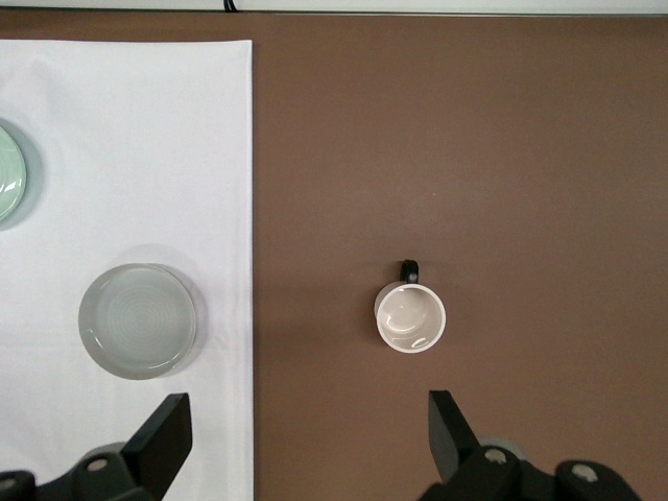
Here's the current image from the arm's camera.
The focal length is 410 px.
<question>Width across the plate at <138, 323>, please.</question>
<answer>~18.4 cm</answer>
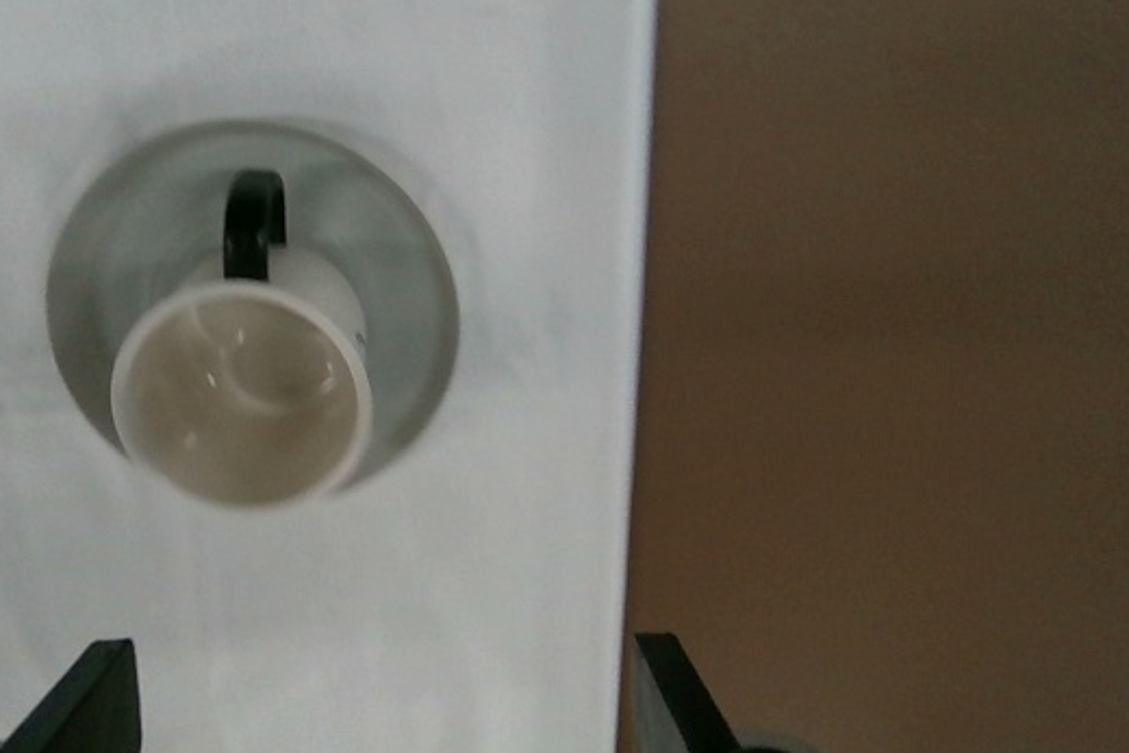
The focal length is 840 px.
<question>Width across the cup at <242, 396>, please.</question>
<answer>~8.7 cm</answer>
